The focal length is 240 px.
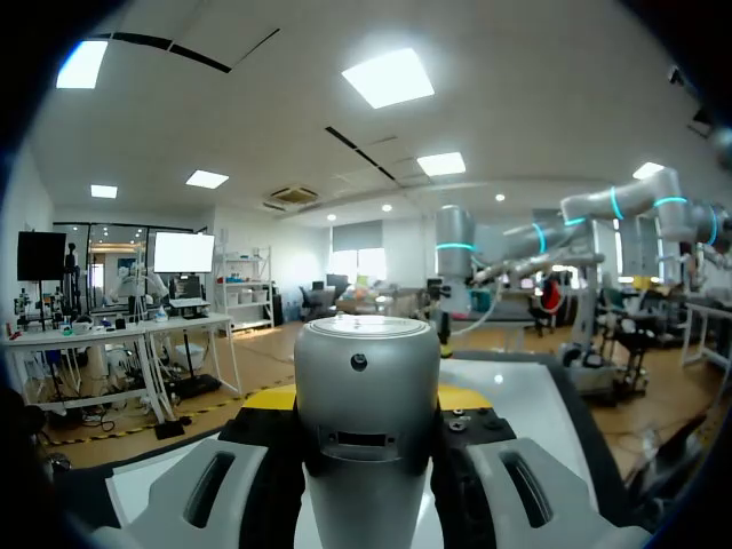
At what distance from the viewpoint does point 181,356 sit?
2.047 metres

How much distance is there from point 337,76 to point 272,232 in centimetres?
439.8

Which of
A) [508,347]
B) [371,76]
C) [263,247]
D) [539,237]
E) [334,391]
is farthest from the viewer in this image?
[263,247]

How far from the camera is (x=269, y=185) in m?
3.584

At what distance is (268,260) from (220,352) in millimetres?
2515

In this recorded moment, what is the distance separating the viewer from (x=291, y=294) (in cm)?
570.6

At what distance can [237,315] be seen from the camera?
4.392 m

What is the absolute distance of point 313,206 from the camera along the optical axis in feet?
15.967

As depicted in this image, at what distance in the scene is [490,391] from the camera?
49.1cm

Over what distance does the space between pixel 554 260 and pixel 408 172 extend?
2.705 metres

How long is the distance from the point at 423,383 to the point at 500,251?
0.614 meters

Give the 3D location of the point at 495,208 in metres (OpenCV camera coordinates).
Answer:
(2.698, -1.605, 4.598)

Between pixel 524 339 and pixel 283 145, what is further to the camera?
pixel 524 339

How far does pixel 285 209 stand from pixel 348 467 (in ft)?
17.994

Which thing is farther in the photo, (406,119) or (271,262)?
(271,262)

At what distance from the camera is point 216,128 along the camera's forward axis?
177.9 centimetres

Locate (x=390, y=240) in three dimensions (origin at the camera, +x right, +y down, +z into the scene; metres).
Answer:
(0.438, -0.957, 5.479)

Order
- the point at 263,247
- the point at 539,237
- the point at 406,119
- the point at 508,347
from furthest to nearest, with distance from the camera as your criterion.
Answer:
the point at 263,247 → the point at 508,347 → the point at 406,119 → the point at 539,237

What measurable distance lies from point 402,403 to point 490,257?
613mm

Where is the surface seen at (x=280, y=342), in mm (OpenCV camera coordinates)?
(-1488, 985, 3707)

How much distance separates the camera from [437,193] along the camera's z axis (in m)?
4.044

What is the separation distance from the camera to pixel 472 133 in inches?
86.42

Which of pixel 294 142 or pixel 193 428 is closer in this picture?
pixel 193 428
